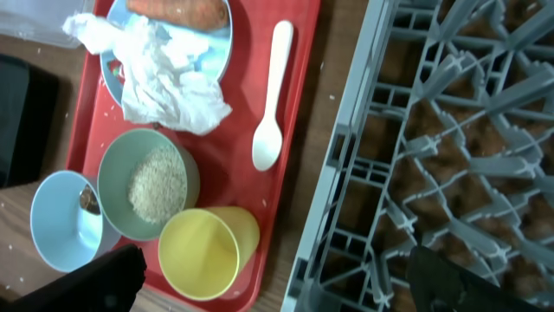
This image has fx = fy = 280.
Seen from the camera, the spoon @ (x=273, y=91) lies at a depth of 12 inches.
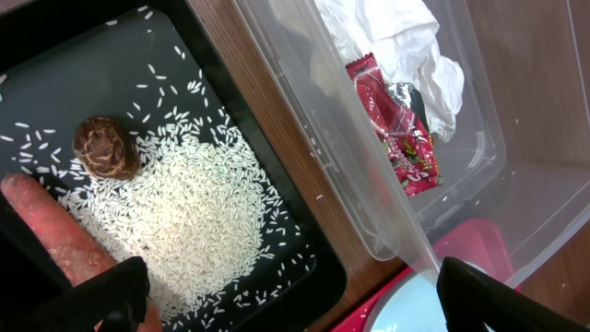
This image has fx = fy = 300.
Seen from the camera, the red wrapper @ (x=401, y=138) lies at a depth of 9 inches.
